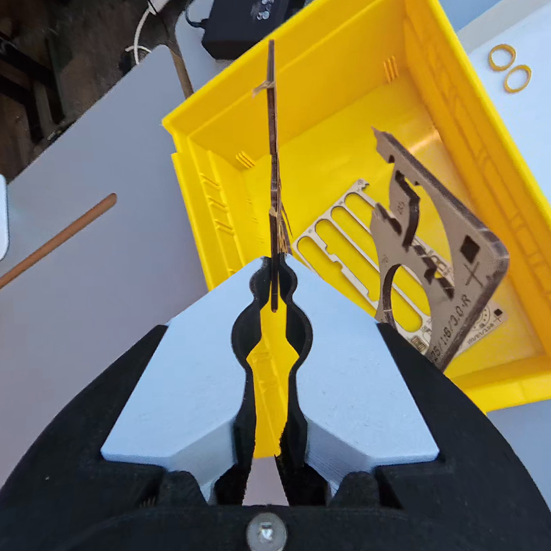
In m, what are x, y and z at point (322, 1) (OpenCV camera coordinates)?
(0.032, -0.186, 0.249)

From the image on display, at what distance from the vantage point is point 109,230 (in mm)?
498

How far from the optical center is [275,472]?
33.0 cm

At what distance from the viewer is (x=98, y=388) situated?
0.077 metres

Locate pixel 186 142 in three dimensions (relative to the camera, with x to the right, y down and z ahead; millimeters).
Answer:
(-79, -117, 320)

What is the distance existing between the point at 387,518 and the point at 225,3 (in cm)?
47.9

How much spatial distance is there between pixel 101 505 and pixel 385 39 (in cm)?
33.9

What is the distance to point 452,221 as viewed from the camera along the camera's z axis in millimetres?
102

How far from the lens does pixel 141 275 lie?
0.456 m

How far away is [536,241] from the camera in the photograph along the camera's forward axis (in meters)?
0.194

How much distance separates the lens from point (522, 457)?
0.246 meters

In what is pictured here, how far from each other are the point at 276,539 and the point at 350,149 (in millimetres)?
330

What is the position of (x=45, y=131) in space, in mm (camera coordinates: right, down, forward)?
(-1231, -762, 1929)

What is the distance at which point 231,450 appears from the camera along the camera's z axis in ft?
0.230

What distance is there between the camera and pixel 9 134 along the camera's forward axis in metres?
2.093
